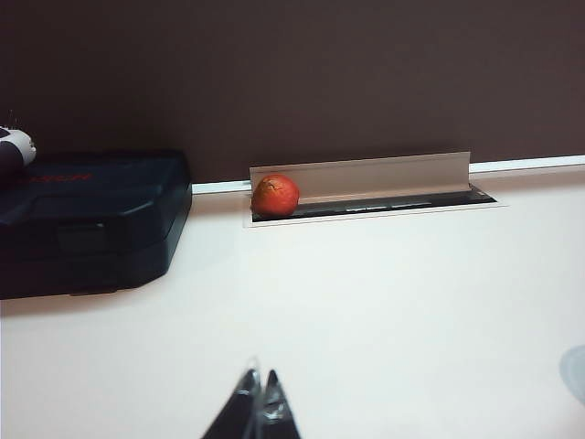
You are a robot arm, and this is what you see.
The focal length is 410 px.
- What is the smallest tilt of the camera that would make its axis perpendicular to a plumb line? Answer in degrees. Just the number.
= 24
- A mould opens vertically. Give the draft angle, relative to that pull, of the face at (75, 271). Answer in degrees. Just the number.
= 1
